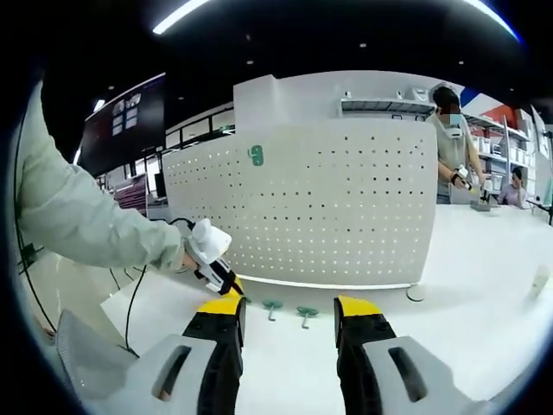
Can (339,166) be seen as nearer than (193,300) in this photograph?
Yes

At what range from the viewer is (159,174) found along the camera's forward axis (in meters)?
2.33

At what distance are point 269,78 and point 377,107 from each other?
174.8 centimetres

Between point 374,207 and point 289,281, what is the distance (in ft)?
0.88

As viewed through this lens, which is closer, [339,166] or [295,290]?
[339,166]

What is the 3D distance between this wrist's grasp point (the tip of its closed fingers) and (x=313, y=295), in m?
0.30

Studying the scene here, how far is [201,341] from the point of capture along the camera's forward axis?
5.2cm

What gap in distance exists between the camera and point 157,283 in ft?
1.44

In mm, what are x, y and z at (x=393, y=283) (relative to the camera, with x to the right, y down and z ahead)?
(251, 166, 356)

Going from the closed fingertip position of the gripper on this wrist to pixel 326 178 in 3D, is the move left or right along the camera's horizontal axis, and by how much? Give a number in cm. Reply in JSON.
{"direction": "right", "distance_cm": 6.3}

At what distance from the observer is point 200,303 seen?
0.37m

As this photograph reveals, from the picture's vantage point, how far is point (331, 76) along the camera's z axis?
225.8 centimetres

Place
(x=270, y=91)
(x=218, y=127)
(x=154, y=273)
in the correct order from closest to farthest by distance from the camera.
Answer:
(x=154, y=273), (x=270, y=91), (x=218, y=127)

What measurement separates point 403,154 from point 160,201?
3.18 m

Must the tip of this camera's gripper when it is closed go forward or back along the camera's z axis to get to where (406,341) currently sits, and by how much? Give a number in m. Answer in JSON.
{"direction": "back", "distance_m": 0.082}

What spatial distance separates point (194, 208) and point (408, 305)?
58.0 centimetres

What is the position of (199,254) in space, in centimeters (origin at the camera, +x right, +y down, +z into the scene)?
(-15.8, 7.5, 29.6)

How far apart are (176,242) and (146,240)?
0.192 feet

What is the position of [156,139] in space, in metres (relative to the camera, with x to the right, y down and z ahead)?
(-0.495, -0.279, 0.525)

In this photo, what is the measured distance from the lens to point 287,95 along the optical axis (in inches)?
100.73

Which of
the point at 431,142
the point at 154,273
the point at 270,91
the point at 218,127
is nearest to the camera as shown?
the point at 431,142

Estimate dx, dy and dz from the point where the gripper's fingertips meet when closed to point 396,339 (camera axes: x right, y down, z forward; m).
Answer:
(0.031, -0.006, -0.078)

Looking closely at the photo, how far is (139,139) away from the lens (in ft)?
1.67

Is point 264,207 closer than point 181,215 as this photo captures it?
Yes

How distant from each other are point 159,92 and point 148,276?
699 mm

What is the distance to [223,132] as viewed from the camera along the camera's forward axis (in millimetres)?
3621

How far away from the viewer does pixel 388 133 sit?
0.28m
